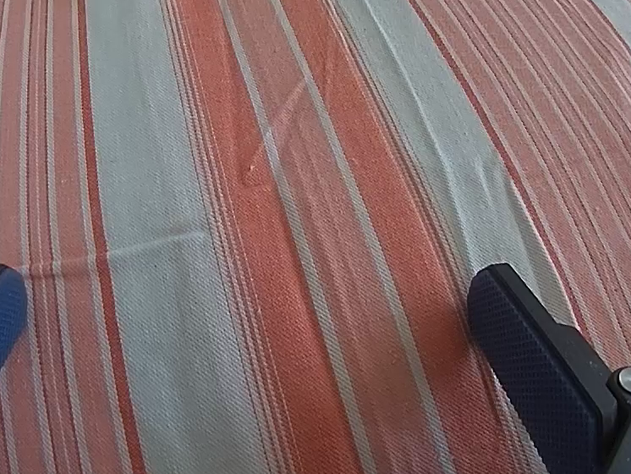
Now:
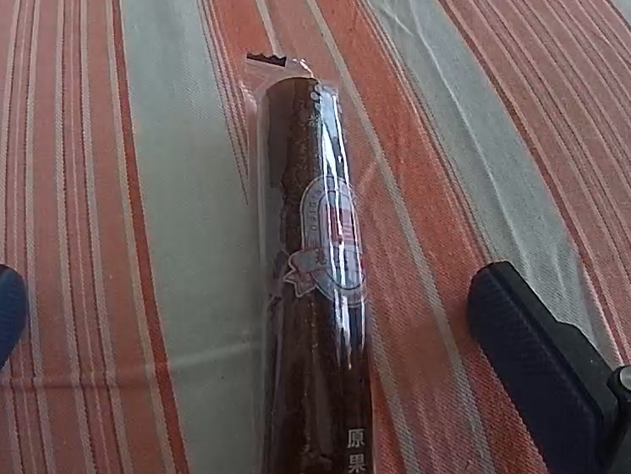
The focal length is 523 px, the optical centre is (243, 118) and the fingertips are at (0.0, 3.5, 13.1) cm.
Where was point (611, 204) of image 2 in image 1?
[540, 125]
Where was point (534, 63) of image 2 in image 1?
[464, 3]
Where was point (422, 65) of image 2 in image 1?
[353, 4]
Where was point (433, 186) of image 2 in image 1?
[358, 103]
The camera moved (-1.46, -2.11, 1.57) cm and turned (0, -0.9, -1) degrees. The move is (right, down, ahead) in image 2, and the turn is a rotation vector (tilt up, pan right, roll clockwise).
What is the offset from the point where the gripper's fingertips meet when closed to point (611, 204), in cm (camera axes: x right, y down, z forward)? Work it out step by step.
Same point in image 1: (540, 125)
Lens distortion: too large to triangulate
Estimated depth ≈ 12.3 cm
Right of the camera ≈ 10.7 cm
Down from the camera ≈ 2.5 cm
Offset = (right, down, depth) - fingertips = (10.7, 2.5, 12.3) - (0.0, 3.5, 13.1) = (10.7, -1.0, -0.8) cm
Is that point where the fingertips would close? no
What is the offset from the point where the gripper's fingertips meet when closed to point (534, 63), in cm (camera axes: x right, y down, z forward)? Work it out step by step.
Same point in image 1: (464, 3)
Lens distortion: too large to triangulate
Estimated depth ≈ 15.4 cm
Right of the camera ≈ 9.6 cm
Down from the camera ≈ -1.8 cm
Offset = (right, down, depth) - fingertips = (9.6, -1.8, 15.4) - (0.0, 3.5, 13.1) = (9.6, -5.3, 2.3) cm
Is that point where the fingertips would close? no
